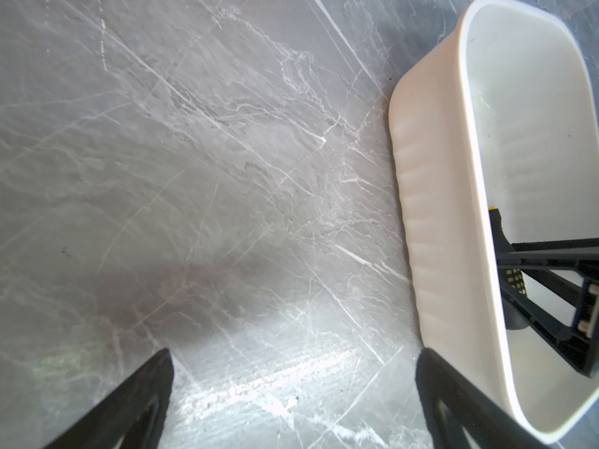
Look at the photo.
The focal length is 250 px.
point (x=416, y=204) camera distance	172 mm
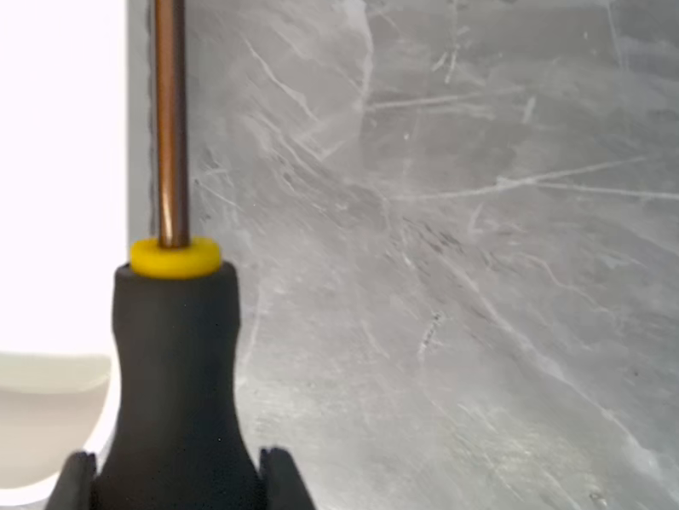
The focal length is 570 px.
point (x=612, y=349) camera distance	260 mm
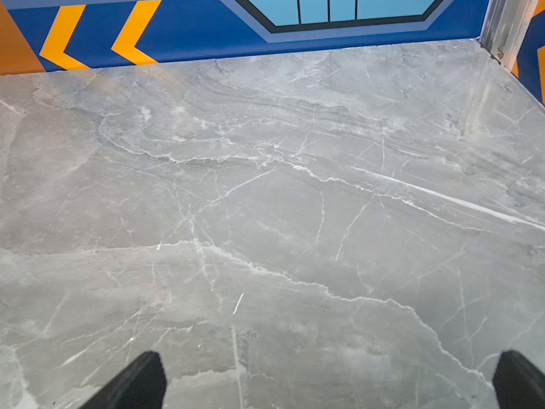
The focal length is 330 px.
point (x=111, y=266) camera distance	235 mm
